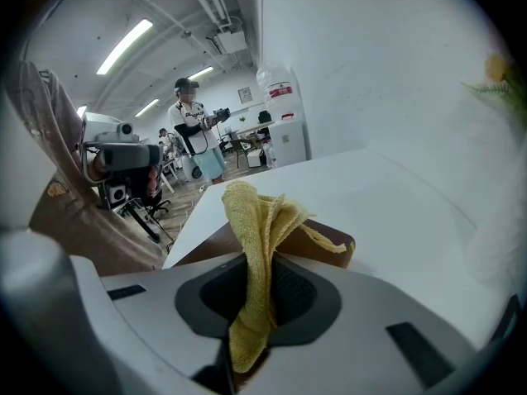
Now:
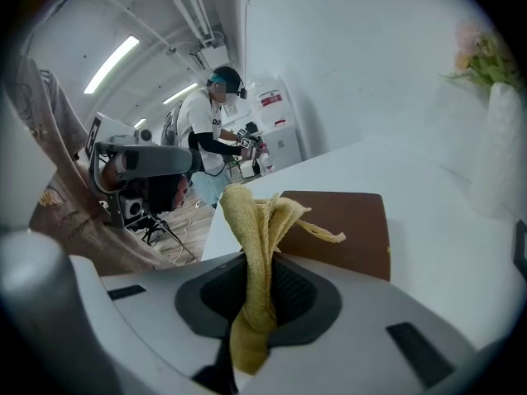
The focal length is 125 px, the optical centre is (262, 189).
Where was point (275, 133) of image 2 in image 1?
[282, 126]
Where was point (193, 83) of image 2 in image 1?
[208, 67]
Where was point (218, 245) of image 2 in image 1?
[187, 238]
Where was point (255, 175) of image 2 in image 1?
[261, 166]
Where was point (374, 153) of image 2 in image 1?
[372, 165]
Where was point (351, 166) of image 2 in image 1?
[339, 178]
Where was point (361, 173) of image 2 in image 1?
[347, 188]
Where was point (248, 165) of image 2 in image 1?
[255, 155]
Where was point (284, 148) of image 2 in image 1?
[288, 143]
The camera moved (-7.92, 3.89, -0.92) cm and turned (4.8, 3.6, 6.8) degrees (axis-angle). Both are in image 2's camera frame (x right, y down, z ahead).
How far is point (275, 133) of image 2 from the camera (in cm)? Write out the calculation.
Same point in image 1: (282, 126)
Lens distortion: small
Corrected for the turn = (282, 126) rotated by (-4.8, -3.6, -6.8) degrees = (267, 138)
Parallax in x = 267 − 275 = -8 px, too small to triangulate
Estimated depth ≈ 105.0 cm
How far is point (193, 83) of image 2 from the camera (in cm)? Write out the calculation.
Same point in image 1: (208, 67)
Lens distortion: too large to triangulate
Estimated depth ≈ 302.6 cm
